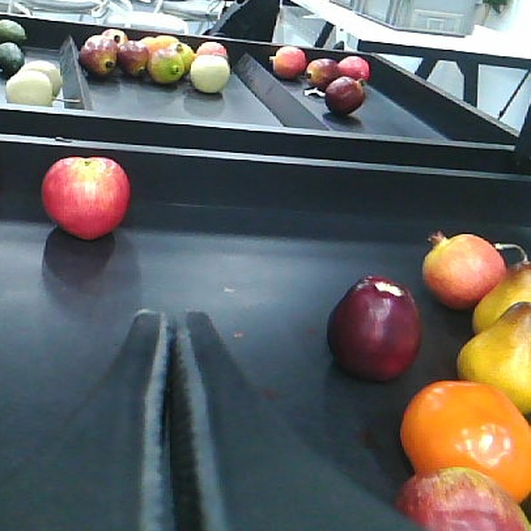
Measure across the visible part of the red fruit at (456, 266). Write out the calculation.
Real size ≈ 7.5 cm
Edge pixels: (431, 291), (483, 240)
Size in pixels = √((483 - 431)² + (291 - 240)²) = 73 px
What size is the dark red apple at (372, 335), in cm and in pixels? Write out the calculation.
Real size ≈ 8.7 cm
Edge pixels: (362, 378), (387, 278)
Size in pixels = √((387 - 362)² + (378 - 278)²) = 103 px
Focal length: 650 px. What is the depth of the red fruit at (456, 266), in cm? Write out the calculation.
Distance = focal length × real size / size in pixels = 650 × 7.5 / 73 = 66.8 cm
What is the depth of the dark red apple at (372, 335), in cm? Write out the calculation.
Distance = focal length × real size / size in pixels = 650 × 8.7 / 103 = 54.9 cm
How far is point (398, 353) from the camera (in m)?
0.536
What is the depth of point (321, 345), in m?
0.603
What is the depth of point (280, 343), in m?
0.600
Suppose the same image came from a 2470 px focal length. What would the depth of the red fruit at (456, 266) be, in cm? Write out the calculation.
Distance = focal length × real size / size in pixels = 2470 × 7.5 / 73 = 253.8 cm
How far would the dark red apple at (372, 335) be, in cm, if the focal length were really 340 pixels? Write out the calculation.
Distance = focal length × real size / size in pixels = 340 × 8.7 / 103 = 28.7 cm
